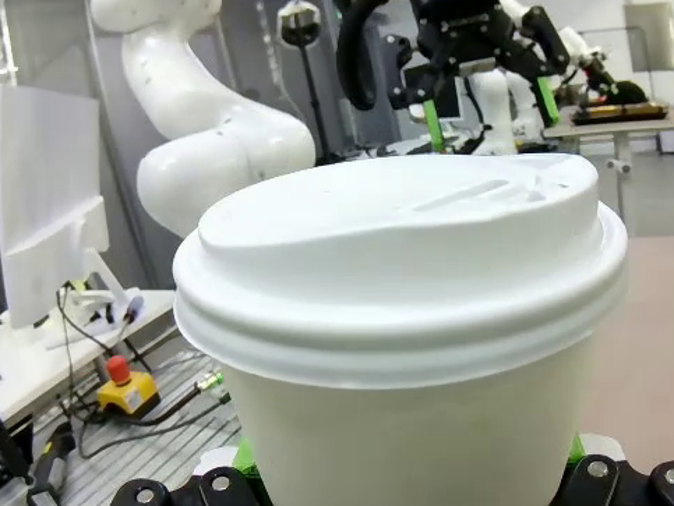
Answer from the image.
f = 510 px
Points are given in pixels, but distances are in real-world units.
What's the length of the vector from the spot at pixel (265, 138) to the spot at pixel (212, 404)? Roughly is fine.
about 39 cm
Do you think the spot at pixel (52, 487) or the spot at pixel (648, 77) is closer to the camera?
the spot at pixel (52, 487)
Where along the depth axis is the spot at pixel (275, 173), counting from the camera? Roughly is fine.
about 65 cm
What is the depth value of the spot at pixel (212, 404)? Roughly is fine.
about 71 cm
